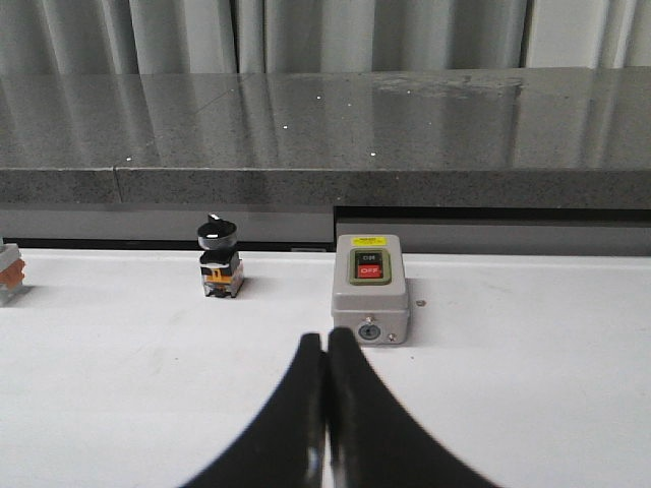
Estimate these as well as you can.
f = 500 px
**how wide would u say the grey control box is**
Roughly 2.2 inches.

